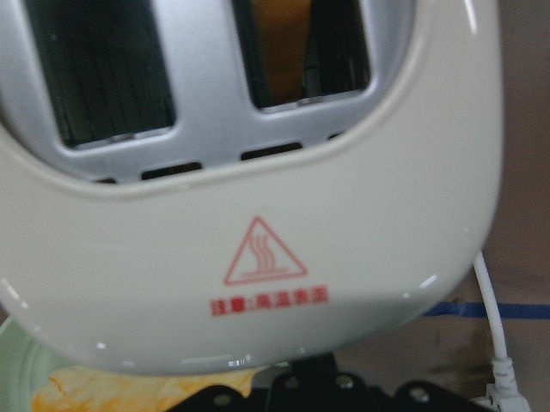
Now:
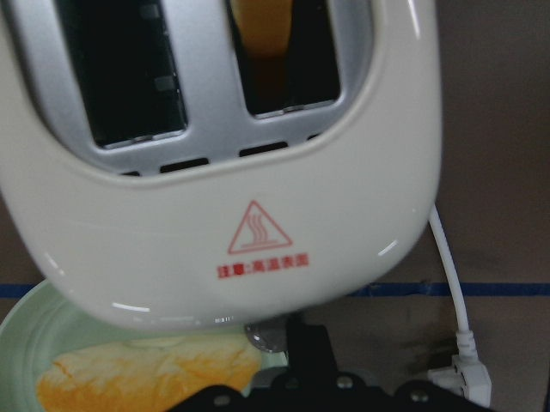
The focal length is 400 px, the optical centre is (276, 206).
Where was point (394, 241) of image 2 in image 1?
[437, 271]
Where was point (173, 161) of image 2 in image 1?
[157, 166]
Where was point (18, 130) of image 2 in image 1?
out of view
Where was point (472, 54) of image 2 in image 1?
[515, 48]
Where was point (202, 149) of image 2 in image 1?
[194, 151]
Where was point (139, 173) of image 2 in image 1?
[115, 181]
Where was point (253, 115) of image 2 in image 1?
[260, 108]
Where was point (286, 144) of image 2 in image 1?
[300, 145]
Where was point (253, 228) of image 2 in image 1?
[257, 253]
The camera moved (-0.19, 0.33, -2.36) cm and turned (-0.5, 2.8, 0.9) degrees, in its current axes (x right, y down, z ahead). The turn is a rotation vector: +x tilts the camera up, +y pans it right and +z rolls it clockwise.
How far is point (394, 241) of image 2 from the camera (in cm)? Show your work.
Same point in image 1: (437, 271)
Lens distortion: small
Without the rotation = (437, 271) rotated by (0.5, -2.8, -0.9) degrees = (415, 264)
Disparity in y = 264 - 241 = 23 px
Pixels from centre = 264 - 206 = 58 px
Depth = (focal length × move down - pixels from centre × move ahead) / disparity = (400 × 0.33 - 58 × (-2.36)) / 23 = (132 - (-136.88)) / 23 = 268.88 / 23 = 11.7 cm
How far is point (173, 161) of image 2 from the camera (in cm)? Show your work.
Same point in image 1: (157, 166)
Lens distortion: small
Without the rotation = (157, 166) rotated by (0.5, -2.8, -0.9) degrees = (135, 164)
Disparity in x = 135 - 173 = -38 px
Pixels from centre = 135 - 276 = -141 px
Depth = (focal length × move right - pixels from centre × move ahead) / disparity = (400 × (-0.19) - (-141) × (-2.36)) / (-38) = (-76 - 332.76) / (-38) = -408.76 / (-38) = 10.8 cm
